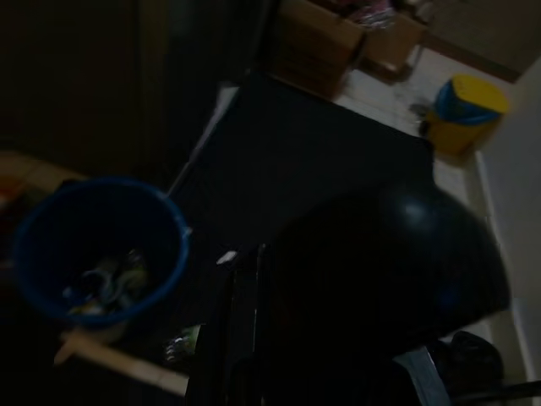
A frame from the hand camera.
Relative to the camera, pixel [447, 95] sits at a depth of 1411 mm.
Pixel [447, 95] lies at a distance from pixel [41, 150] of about 1438 mm.
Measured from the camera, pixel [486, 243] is 105 mm away.
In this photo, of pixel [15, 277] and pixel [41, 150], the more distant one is pixel [41, 150].
